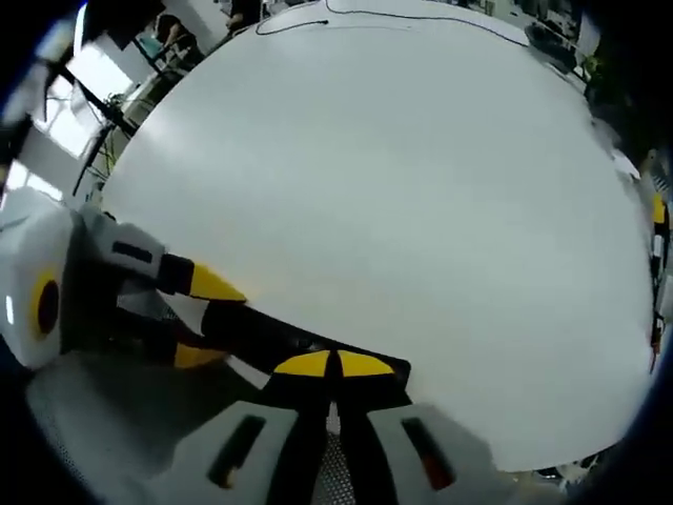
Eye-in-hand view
**Question:** Distance between the white table at (400, 189) and the surface at (317, 233) please
Use cm.
**Answer:** 7 centimeters

**Question:** The white table at (400, 189) is how far from the camera, in cm?
**Answer:** 15 centimeters

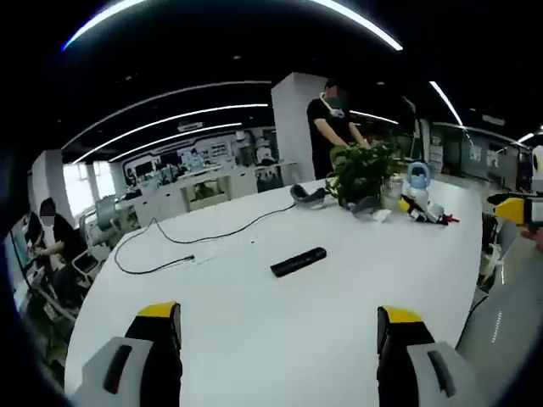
**Question:** Distance between the slim black bar at (299, 261) and the surface at (321, 200) please
Use cm.
**Answer:** 42 centimeters

**Question:** The surface at (321, 200) is how far from the camera, in cm?
**Answer:** 78 centimeters

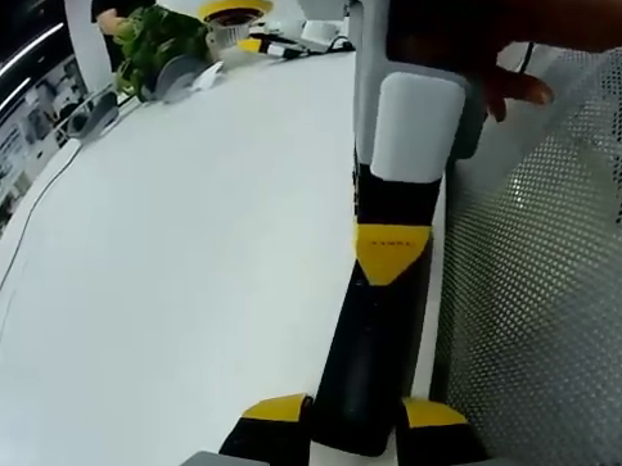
**Question:** Distance between the white tabletop at (162, 279) and the surface at (226, 175) please
Use cm.
**Answer:** 11 centimeters

**Question:** The white tabletop at (162, 279) is how far from the camera, in cm?
**Answer:** 18 centimeters

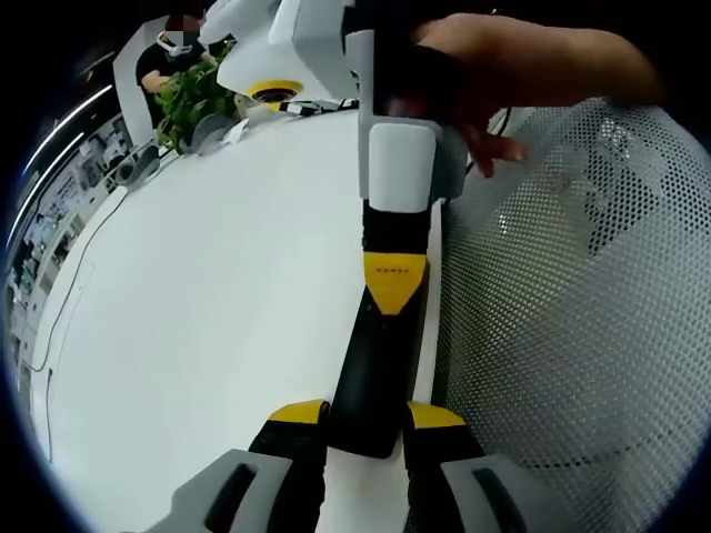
**Question:** Distance between the long black remote at (378, 355) and the white table at (222, 289) please
Use cm.
**Answer:** 14 centimeters

**Question:** The white table at (222, 289) is how far from the camera, in cm?
**Answer:** 17 centimeters

